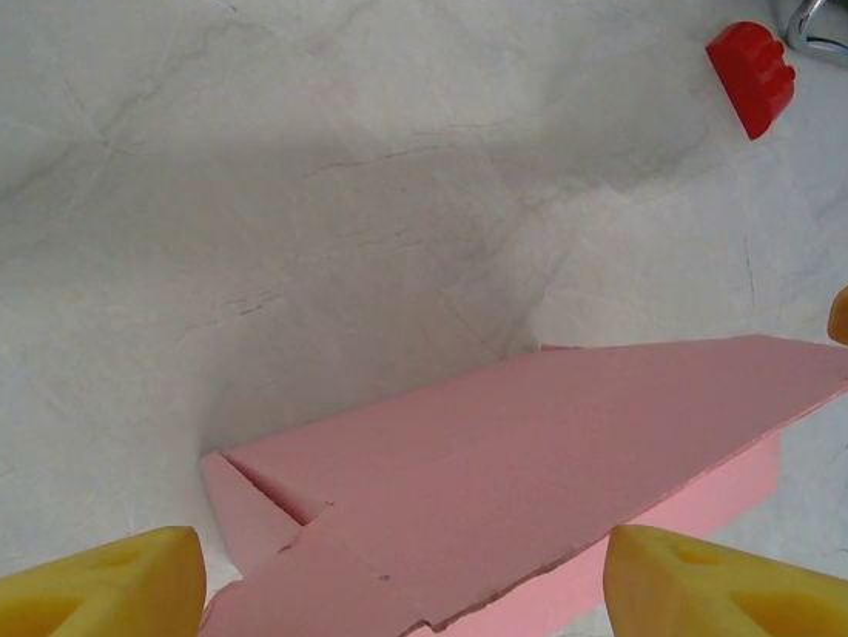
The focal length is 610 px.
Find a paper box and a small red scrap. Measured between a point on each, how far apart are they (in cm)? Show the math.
Paper box: pixel (415, 535), depth: about 11.1 cm
Small red scrap: pixel (748, 54), depth: about 34.2 cm
Gap in the image plane: about 27.7 cm
Depth gap = 34.2 - 11.1 = 23.1 cm
Straight-line distance = sqrt(gap in the image plane^2 + depth gap^2) = sqrt(27.7^2 + 23.1^2) = 36.1 cm
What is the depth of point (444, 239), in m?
0.257
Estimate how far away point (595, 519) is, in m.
0.107
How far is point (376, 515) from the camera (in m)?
0.120
